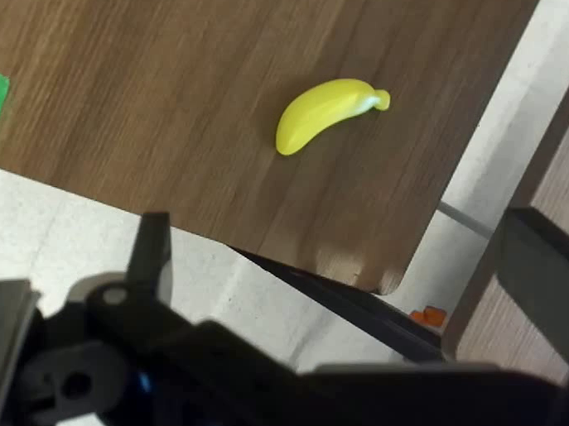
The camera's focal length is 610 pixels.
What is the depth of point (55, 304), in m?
1.240
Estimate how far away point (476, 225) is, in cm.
155.5
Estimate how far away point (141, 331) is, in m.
0.105
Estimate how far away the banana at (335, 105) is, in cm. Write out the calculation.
Physical size ~ 8.7 cm
Endpoints: (275, 134), (373, 87)
Size in pixels = sqrt((373 - 275)**2 + (134 - 87)**2) = 109 px
Distance = focal length * physical size / size in pixels = 610 * 8.7 / 109 = 48.7 cm
